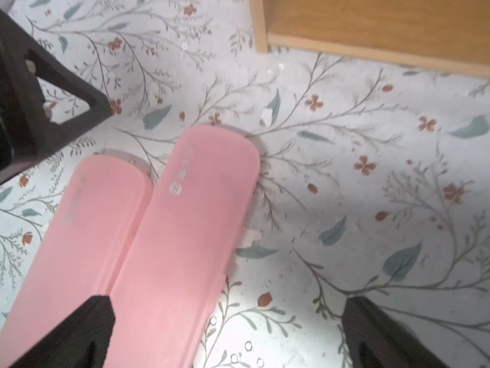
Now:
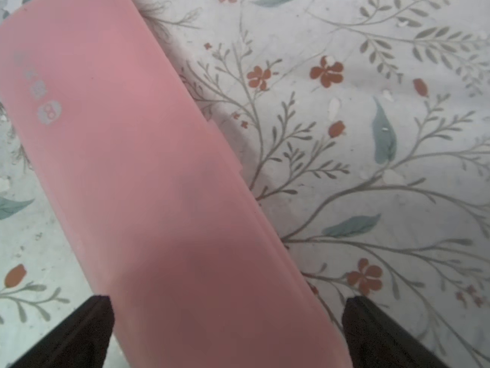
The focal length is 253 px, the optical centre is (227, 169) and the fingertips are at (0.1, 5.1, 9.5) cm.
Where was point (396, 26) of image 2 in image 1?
out of view
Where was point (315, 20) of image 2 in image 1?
out of view
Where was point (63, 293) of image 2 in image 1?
[297, 320]
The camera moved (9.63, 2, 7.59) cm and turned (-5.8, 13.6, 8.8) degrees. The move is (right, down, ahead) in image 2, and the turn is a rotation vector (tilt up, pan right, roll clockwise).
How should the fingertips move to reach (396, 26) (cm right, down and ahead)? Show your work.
Same point in image 1: out of view, so can't triangulate
Depth ≈ 13.9 cm
Right of the camera ≈ 9.3 cm
Down from the camera ≈ -7.4 cm
From the fingertips = (right, down, depth) - fingertips = (9.3, -7.4, 13.9) - (0.1, 5.1, 9.5) = (9.2, -12.5, 4.4) cm
Is that point where the fingertips would close? no
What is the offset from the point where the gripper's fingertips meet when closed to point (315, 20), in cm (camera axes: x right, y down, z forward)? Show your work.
Same point in image 1: out of view, so can't triangulate
Depth ≈ 14.1 cm
Right of the camera ≈ 4.9 cm
Down from the camera ≈ -7.8 cm
From the fingertips = (right, down, depth) - fingertips = (4.9, -7.8, 14.1) - (0.1, 5.1, 9.5) = (4.8, -12.9, 4.6) cm
Is that point where the fingertips would close? no
